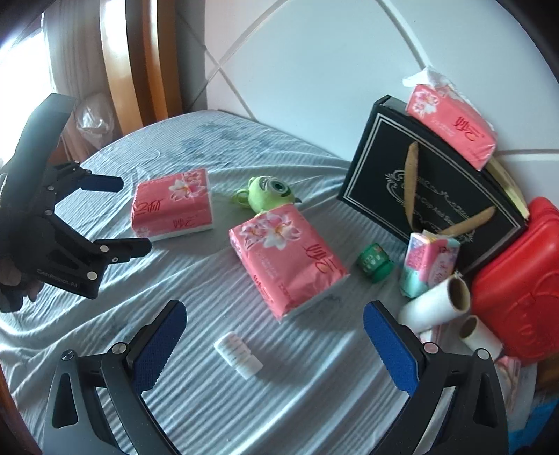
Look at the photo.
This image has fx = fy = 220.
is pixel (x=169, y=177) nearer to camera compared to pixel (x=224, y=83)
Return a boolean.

True

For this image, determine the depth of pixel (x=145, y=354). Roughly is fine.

0.07 meters

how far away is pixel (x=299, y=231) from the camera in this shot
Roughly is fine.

0.24 meters

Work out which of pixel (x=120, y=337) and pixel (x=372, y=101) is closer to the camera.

Pixel (x=120, y=337)

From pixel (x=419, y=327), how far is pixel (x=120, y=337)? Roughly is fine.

0.38 meters

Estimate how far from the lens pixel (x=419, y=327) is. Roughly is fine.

0.21 meters

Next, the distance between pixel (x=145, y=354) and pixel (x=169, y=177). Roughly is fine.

0.28 meters

